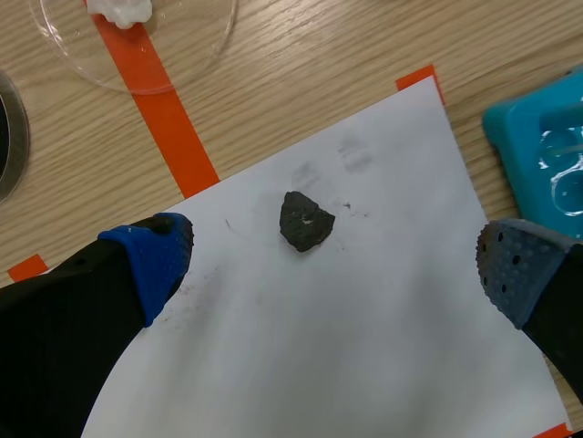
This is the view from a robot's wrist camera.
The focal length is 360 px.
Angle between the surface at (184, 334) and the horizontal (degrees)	0
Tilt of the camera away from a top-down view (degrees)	8
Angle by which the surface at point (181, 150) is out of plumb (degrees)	90
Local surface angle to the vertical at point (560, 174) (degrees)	89
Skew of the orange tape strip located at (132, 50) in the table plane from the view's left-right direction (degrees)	65
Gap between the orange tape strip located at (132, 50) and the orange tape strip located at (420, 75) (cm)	9.6
